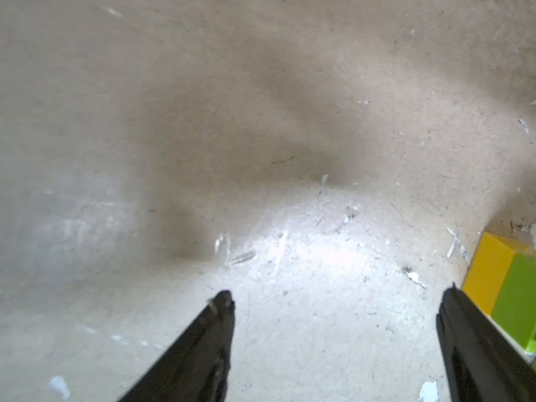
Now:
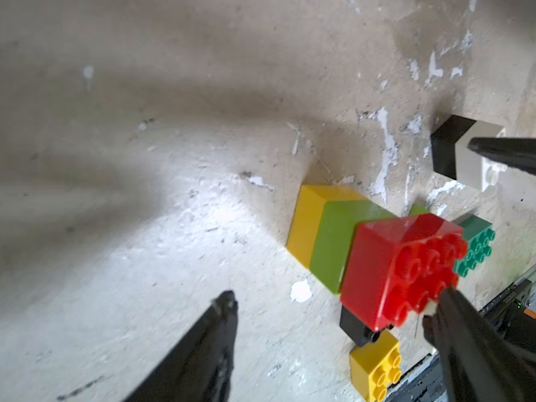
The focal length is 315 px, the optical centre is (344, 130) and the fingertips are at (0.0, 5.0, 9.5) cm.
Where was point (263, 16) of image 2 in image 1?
[446, 137]
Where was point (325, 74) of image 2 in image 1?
[488, 187]
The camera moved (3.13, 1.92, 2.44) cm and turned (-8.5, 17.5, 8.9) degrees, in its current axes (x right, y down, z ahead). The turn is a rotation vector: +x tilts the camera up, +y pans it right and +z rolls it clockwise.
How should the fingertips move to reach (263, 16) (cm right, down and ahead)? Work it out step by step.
Same point in image 1: (446, 137)
Lens distortion: small
With the camera's turn undone = (446, 137) rotated by (8.5, -17.5, -8.9) degrees = (343, 83)
Disparity in x = 343 - 263 = 80 px
Pixels from centre = 343 - 344 = -1 px
Depth = (focal length * move right - pixels from centre * move ahead) / disparity = (315 * 3.13 - (-1) * 2.44) / 80 = (985.95 - (-2.44)) / 80 = 988.39 / 80 = 12.4 cm
Right of the camera ~ -3.2 cm
Down from the camera ~ -4.2 cm
Offset = (right, down, depth) - fingertips = (-3.2, -4.2, 12.4) - (0.0, 5.0, 9.5) = (-3.2, -9.2, 2.9) cm
Would the fingertips close on that exact spot? no
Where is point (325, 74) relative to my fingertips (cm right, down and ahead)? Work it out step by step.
Same point in image 1: (488, 187)
Lens distortion: small
With the camera's turn undone = (488, 187) rotated by (8.5, -17.5, -8.9) degrees = (385, 123)
Disparity in x = 385 - 325 = 60 px
Pixels from centre = 385 - 344 = 41 px
Depth = (focal length * move right - pixels from centre * move ahead) / disparity = (315 * 3.13 - 41 * 2.44) / 60 = (985.95 - 100.04) / 60 = 885.91 / 60 = 14.8 cm
Right of the camera = (x - centre x) * depth / focal length = (325 - 344) * 14.8 / 315 = -0.9 cm
Down from the camera = (y - centre y) * depth / focal length = (74 - 130) * 14.8 / 315 = -2.6 cm
Offset = (right, down, depth) - fingertips = (-0.9, -2.6, 14.8) - (0.0, 5.0, 9.5) = (-0.9, -7.6, 5.3) cm
Would the fingertips close on that exact spot? no
